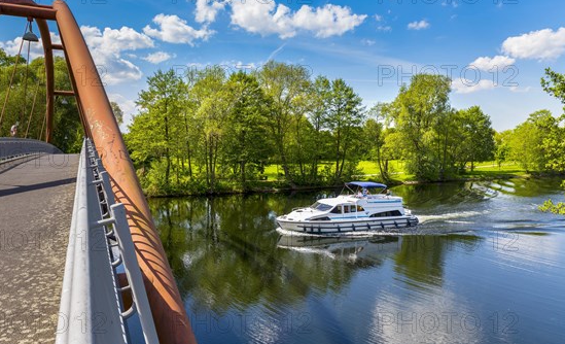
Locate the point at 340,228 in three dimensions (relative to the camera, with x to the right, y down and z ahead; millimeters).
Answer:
(3738, 3644, 22410)

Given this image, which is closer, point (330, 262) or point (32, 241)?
point (32, 241)

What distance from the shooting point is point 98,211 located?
3.16 metres

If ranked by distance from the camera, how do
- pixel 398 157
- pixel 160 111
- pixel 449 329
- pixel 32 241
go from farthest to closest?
pixel 398 157, pixel 160 111, pixel 449 329, pixel 32 241

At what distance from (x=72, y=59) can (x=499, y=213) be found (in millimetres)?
29359

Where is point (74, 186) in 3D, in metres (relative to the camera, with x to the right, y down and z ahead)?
(-4.95, 0.35, 8.00)

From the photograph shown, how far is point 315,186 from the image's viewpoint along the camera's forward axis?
1696 inches

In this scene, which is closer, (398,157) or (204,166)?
(204,166)

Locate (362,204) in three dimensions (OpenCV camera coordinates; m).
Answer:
(5.48, 2.21, 23.59)

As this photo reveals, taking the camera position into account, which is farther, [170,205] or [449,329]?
[170,205]

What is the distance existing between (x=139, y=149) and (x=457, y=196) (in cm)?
3320

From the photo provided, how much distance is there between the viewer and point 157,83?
34638 millimetres

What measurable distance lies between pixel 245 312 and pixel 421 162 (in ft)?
134

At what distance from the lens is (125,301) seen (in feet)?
8.83

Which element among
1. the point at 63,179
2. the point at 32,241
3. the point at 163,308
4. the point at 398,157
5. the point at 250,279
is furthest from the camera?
the point at 398,157

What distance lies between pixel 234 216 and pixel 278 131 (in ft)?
58.9

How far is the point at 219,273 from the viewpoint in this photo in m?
15.5

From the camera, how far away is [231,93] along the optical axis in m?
37.1

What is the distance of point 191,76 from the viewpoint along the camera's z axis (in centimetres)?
3832

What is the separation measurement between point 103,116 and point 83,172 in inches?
94.9

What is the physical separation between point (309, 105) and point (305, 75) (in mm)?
3526

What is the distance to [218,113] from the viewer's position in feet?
119

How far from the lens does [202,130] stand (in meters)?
36.9
